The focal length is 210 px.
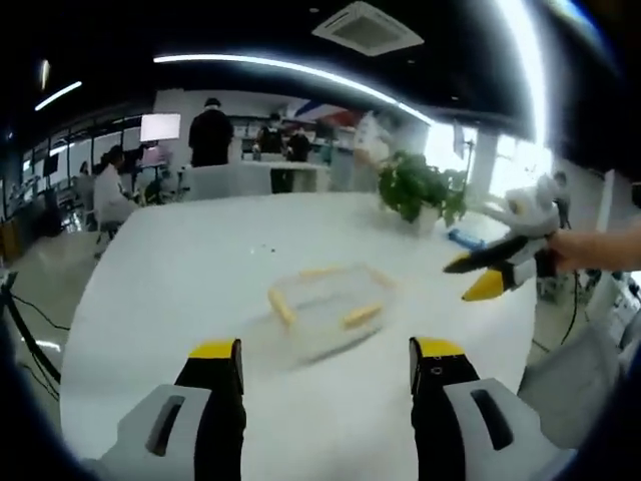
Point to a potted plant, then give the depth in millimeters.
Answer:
(422, 190), 685 millimeters

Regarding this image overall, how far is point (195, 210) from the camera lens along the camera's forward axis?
76.0cm

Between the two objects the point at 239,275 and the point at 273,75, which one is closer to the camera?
the point at 239,275

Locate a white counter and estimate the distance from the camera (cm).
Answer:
(170, 291), 32.3 cm

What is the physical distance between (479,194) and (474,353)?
15.499ft

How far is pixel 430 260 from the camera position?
0.581 metres

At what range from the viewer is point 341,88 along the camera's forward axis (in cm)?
372.9

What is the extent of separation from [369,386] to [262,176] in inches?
40.48

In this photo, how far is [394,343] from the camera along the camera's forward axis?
29.4cm

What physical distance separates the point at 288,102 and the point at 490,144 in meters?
4.616

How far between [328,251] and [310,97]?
15.328 feet

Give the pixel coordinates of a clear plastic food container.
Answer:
(322, 313)

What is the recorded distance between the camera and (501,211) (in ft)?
9.079

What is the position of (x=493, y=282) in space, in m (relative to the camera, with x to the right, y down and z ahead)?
(0.186, 0.044, 0.181)

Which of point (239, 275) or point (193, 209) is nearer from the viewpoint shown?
point (239, 275)

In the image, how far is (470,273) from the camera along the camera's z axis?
0.530 metres

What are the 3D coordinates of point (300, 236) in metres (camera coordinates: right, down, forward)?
(-0.077, -0.016, 0.634)

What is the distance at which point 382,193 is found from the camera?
2.856 ft

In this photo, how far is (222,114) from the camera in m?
1.607

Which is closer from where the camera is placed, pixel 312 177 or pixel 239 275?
pixel 239 275
